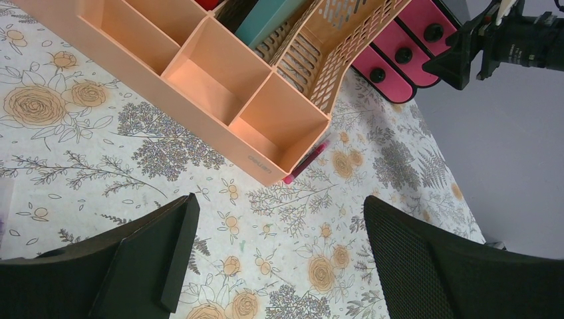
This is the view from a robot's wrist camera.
1. What distance is there between the spot at pixel (158, 66) and the spot at pixel (549, 212)? Report lengths in metres. Digits only.
0.797
2. which of the spot at pixel (320, 24) and the spot at pixel (125, 24) does the camera see from farther away
spot at pixel (320, 24)
3. the depth at the spot at pixel (549, 212)? Report lengths in metres. Digits only.
0.609
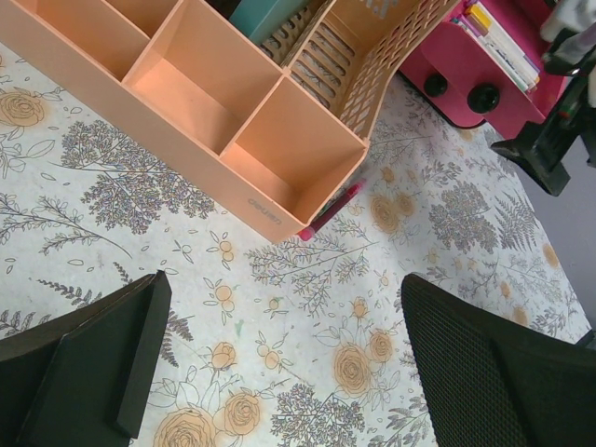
4. What distance is there between the spot at pixel (176, 400) and the spot at pixel (586, 195)? Report lengths in metres. Digits only.
0.703
5. which of the spot at pixel (70, 391) and the spot at pixel (19, 190) does the camera see from farther away
spot at pixel (19, 190)
6. the depth at the spot at pixel (542, 89)? Report lengths in metres. Digits only.
0.468
